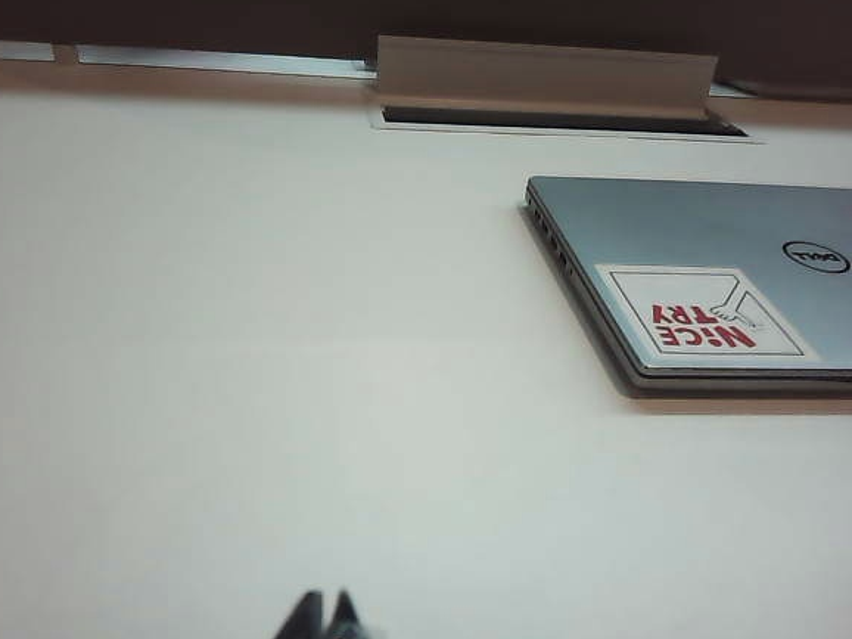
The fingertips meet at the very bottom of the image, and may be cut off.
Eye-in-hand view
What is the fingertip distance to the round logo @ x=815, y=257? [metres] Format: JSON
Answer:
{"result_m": 0.440}
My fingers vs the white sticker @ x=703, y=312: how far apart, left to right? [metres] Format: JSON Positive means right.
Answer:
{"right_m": 0.174}
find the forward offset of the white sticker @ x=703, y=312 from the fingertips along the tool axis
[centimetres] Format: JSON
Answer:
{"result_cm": 26.2}
